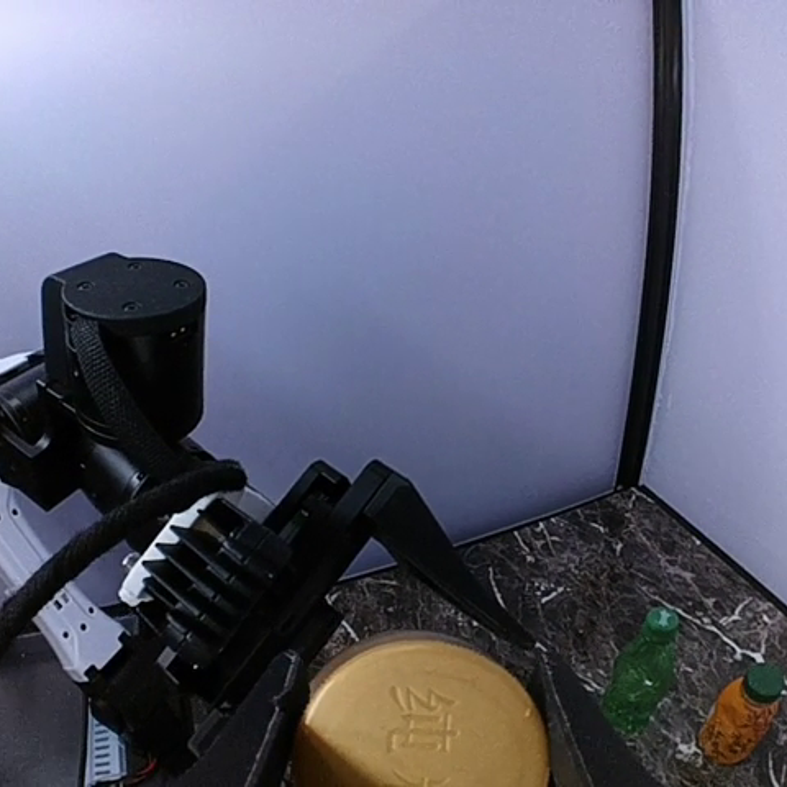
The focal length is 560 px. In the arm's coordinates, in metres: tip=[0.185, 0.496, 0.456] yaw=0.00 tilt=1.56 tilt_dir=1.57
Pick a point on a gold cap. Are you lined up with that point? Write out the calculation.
Gold cap: at (409, 709)
Spot straight below the gripper: (419, 680)
Error right in the image ≈ -0.002 m
Error up in the image ≈ -0.014 m
Image right, in the arm's axes = (cos(yaw), sin(yaw)) = (cos(0.00), sin(0.00)) = (1.000, 0.000)
Image up, in the arm's axes = (-sin(yaw), cos(yaw)) = (0.000, 1.000)
Move = error right * image right + error up * image up = -0.002 * (1.000, 0.000) + (-0.014) * (0.000, 1.000) = (-0.002, -0.014) m
Target = tip + move = (0.185, 0.496) + (-0.002, -0.014) = (0.183, 0.482) m
Distance to move = sqrt((-0.002)^2 + (-0.014)^2) = 0.014 m
Lined up (within 0.02 m)? 0.014 < 0.02, so yes
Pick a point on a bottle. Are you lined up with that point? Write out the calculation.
Bottle: at (646, 664)
Spot straight below the gripper: (419, 680)
Error right in the image ≈ 0.195 m
Error up in the image ≈ 0.226 m
Image right, in the arm's axes = (cos(yaw), sin(yaw)) = (cos(0.00), sin(0.00)) = (1.000, 0.000)
Image up, in the arm's axes = (-sin(yaw), cos(yaw)) = (0.000, 1.000)
Move = error right * image right + error up * image up = 0.195 * (1.000, 0.000) + 0.226 * (0.000, 1.000) = (0.195, 0.226) m
Target = tip + move = (0.185, 0.496) + (0.195, 0.226) = (0.380, 0.722) m
Distance to move = sqrt(0.195^2 + 0.226^2) = 0.298 m
Lined up (within 0.02 m)? 0.298 >= 0.02, so no
